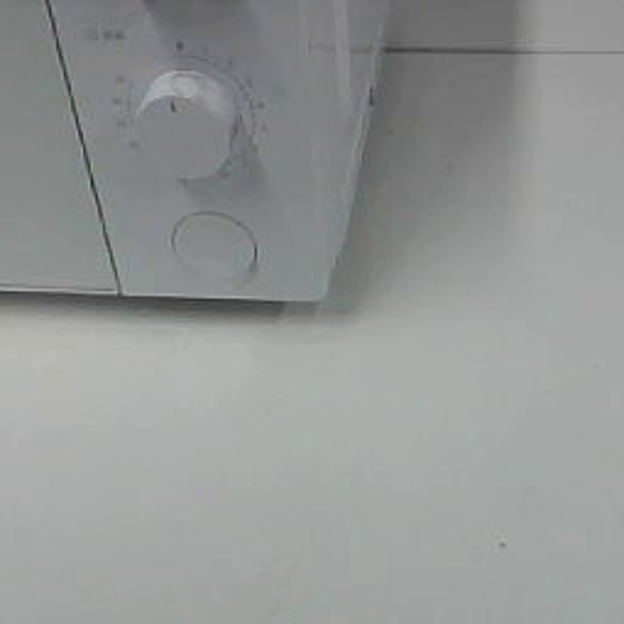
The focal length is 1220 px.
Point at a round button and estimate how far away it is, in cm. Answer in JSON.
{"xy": [216, 248], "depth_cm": 50.9}
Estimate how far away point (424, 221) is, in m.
0.586
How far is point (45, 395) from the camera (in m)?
0.517
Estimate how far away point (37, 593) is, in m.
0.445
